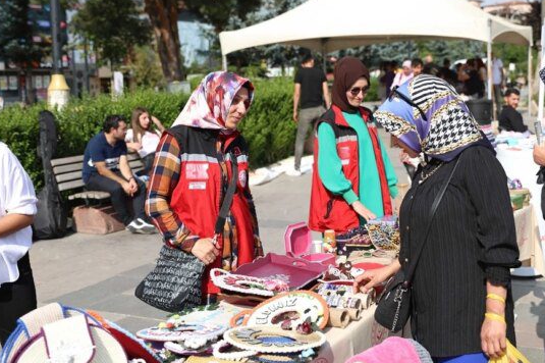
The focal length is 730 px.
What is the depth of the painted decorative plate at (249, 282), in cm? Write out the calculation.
Edge pixels: (209, 277), (289, 288)
Actual size ≈ 37.6 cm
Apparent size = √((289 - 209)² + (288 - 277)²) = 81 px
Distance = focal length × actual size / apparent size = 730 × 37.6 / 81 = 338.9 cm
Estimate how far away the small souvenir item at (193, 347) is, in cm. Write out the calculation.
Edge pixels: (163, 347), (215, 340)
Actual size ≈ 20.7 cm
Apparent size = √((215 - 163)² + (347 - 340)²) = 52 px
Distance = focal length × actual size / apparent size = 730 × 20.7 / 52 = 290.6 cm
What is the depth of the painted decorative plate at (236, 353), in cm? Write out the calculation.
Edge pixels: (213, 344), (249, 357)
Actual size ≈ 14.9 cm
Apparent size = √((249 - 213)² + (357 - 344)²) = 38 px
Distance = focal length × actual size / apparent size = 730 × 14.9 / 38 = 286.2 cm
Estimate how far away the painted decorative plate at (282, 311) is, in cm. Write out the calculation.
Edge pixels: (252, 309), (329, 313)
Actual size ≈ 34.1 cm
Apparent size = √((329 - 252)² + (313 - 309)²) = 77 px
Distance = focal length × actual size / apparent size = 730 × 34.1 / 77 = 323.3 cm
